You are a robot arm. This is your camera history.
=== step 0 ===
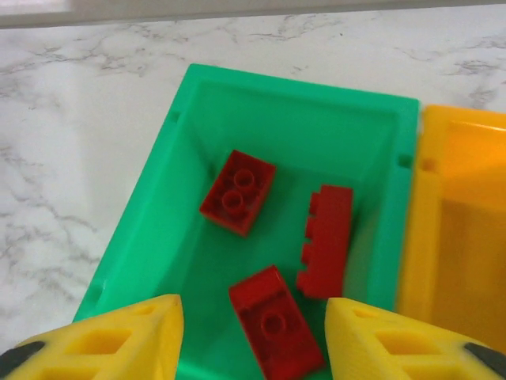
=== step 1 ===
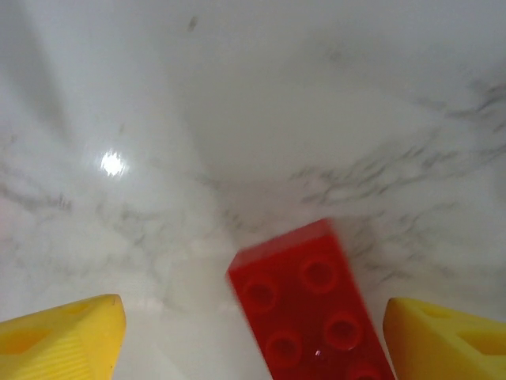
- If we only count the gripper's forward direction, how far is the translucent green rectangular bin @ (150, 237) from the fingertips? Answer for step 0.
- 5.8 cm
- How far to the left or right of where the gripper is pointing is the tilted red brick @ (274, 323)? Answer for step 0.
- 1.0 cm right
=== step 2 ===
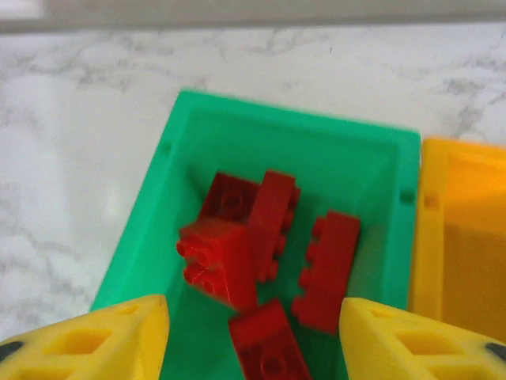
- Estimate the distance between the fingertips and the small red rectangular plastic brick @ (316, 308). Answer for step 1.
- 2.3 cm
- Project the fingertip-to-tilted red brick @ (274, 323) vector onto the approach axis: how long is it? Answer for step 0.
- 5.1 cm
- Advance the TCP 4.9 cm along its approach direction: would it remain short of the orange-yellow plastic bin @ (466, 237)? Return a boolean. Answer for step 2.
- true
